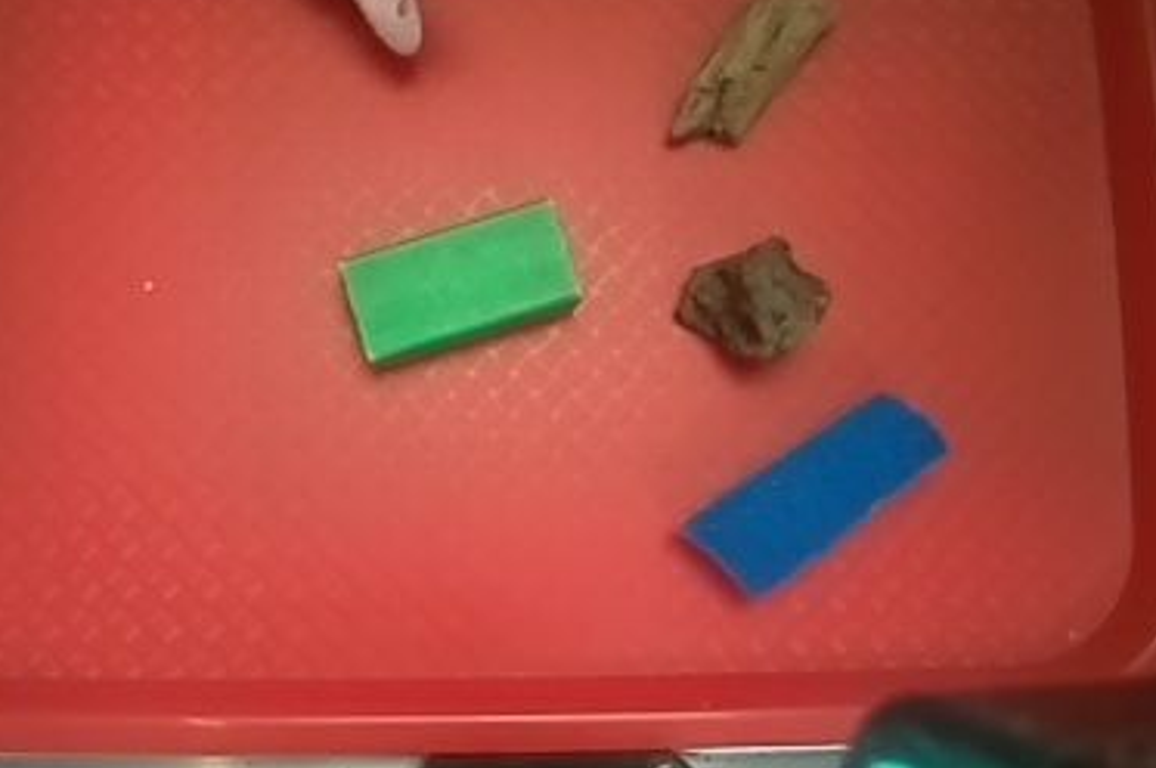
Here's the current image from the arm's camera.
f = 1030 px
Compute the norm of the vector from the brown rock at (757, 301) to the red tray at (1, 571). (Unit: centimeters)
Best guess: 22.6 centimetres.

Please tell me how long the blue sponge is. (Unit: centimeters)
close to 7.7 centimetres

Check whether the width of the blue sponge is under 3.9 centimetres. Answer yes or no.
Yes

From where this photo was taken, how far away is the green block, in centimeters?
Approximately 29.1 centimetres.

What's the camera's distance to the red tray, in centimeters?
Approximately 29.1 centimetres.

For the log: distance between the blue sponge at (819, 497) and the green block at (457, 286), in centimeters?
roughly 11.9 centimetres

